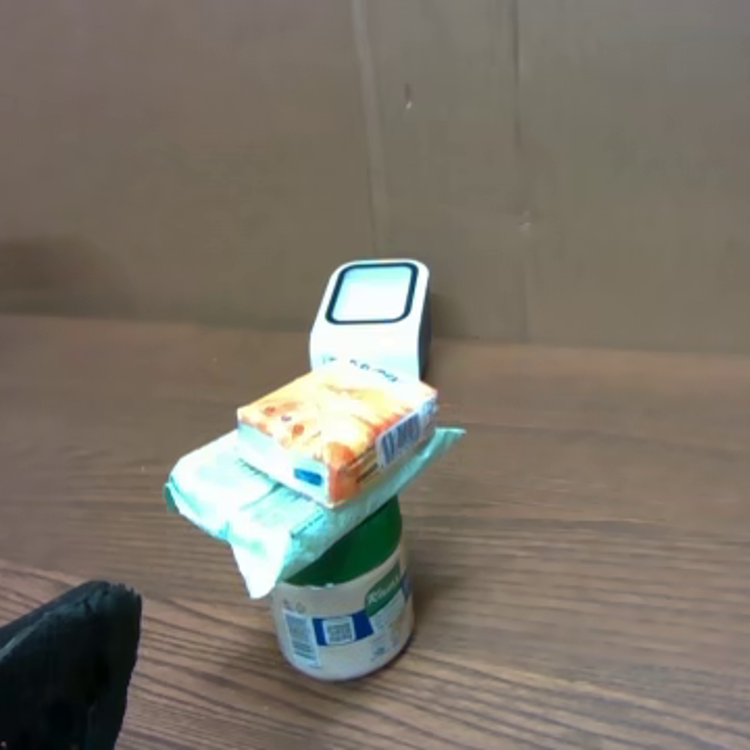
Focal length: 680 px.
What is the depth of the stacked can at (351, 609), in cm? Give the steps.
True span ~ 6.8 cm
Edge pixels: (288, 659), (406, 567)
Span in pixels = sqrt((406 - 288)**2 + (659 - 567)**2) = 150 px
Depth = focal length * true span / span in pixels = 680 * 6.8 / 150 = 30.8 cm
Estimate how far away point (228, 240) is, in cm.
72.9
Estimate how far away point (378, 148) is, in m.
0.63
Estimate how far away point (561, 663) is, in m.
0.31
